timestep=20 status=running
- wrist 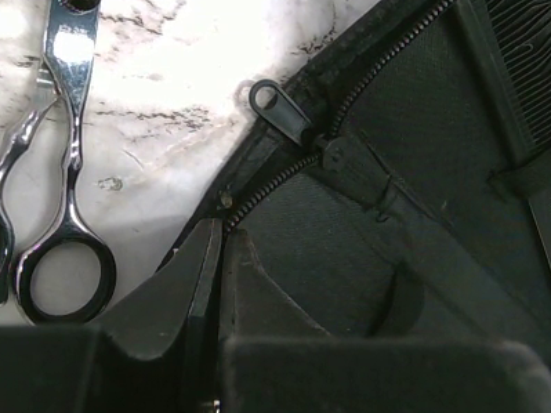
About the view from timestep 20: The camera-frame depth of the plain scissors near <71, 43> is 119 mm.
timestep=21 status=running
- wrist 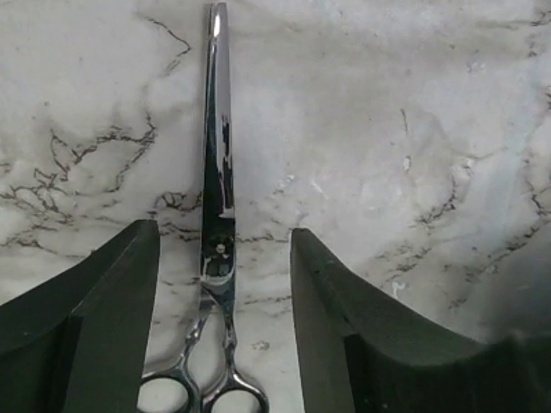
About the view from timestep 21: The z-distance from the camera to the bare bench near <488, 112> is 178 mm.
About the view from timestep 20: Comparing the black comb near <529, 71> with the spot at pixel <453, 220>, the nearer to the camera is the black comb near <529, 71>.
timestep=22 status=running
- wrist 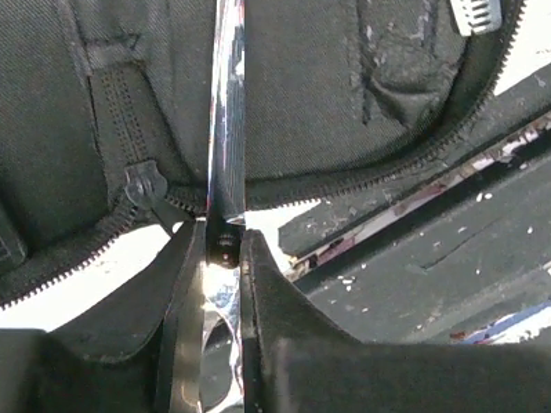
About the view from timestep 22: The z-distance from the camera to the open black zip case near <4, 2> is 112 mm.
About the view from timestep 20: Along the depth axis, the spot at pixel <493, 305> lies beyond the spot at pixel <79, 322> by 93 mm.
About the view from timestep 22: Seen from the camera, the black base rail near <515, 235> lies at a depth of 189 mm.
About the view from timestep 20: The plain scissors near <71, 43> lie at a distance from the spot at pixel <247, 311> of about 75 mm.
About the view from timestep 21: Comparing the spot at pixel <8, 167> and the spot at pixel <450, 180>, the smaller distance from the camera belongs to the spot at pixel <8, 167>.
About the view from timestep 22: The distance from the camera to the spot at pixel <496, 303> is 205 mm.
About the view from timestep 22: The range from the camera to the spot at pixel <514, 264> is 196 mm.
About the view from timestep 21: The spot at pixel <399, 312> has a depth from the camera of 90 mm.
